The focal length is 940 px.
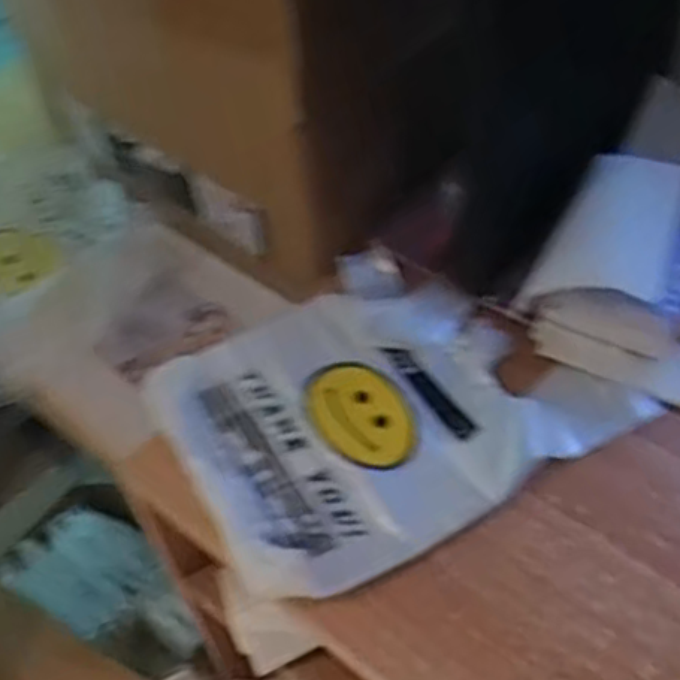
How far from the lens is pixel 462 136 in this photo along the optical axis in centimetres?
68.0

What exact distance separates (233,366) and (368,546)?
0.190 metres

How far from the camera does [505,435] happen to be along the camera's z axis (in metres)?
0.677

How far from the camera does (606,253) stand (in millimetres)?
673

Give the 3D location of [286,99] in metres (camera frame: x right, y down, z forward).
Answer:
(-0.038, -0.172, 0.670)

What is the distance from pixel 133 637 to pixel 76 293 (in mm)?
589

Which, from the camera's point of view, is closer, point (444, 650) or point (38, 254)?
point (444, 650)

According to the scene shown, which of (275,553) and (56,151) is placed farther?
(56,151)

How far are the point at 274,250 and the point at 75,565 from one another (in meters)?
0.716

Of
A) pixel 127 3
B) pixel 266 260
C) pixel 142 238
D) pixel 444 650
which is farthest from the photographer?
pixel 142 238

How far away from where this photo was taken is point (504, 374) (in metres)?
0.721

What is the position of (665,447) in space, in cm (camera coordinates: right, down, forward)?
(23.7, 7.8, 68.2)

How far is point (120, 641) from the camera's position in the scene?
1281mm

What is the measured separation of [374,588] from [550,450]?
0.156 metres

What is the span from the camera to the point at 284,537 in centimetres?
63.9

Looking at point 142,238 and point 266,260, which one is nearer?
point 266,260

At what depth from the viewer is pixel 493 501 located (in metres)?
0.648

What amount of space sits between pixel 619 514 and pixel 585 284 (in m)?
0.166

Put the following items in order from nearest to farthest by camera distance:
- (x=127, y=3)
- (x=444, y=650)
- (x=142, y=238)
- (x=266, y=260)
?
(x=444, y=650) < (x=127, y=3) < (x=266, y=260) < (x=142, y=238)

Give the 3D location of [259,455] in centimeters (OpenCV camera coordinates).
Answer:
(-5.9, 8.4, 69.7)

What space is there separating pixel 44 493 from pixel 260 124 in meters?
0.834

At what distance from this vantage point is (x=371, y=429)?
0.706 meters

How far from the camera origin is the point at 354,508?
66.4cm
